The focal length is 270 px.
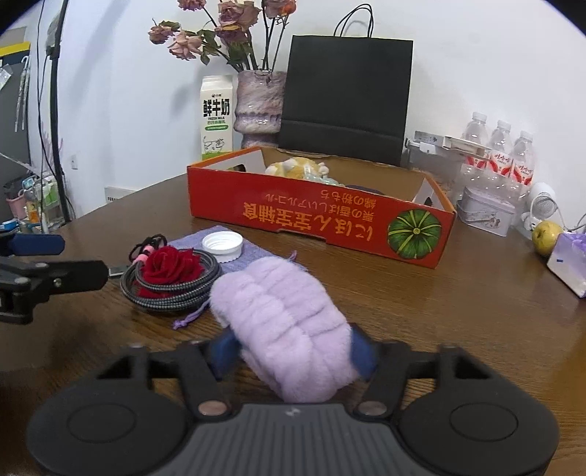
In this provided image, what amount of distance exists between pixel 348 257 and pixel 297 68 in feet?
1.404

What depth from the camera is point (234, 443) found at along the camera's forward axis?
0.146 feet

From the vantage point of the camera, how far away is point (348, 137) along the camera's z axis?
1.584ft

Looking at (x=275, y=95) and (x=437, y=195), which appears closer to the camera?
(x=437, y=195)

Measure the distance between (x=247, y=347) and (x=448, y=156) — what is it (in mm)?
480

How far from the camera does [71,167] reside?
112.8cm

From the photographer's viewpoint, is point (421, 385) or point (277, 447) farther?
point (421, 385)

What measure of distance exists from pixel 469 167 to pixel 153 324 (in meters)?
0.590

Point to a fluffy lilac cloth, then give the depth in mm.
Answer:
(282, 319), 126 mm

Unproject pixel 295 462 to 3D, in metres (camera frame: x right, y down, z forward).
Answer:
(0.000, 0.036, 0.040)

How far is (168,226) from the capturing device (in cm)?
33.6

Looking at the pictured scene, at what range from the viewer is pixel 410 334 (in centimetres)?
19.8

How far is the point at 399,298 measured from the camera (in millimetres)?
237

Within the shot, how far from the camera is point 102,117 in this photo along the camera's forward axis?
0.860 m

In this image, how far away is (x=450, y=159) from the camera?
41.5cm

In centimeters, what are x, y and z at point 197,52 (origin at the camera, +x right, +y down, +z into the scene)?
(-20.8, -45.6, 42.9)

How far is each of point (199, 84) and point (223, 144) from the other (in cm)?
31.5

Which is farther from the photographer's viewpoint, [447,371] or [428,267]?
[428,267]
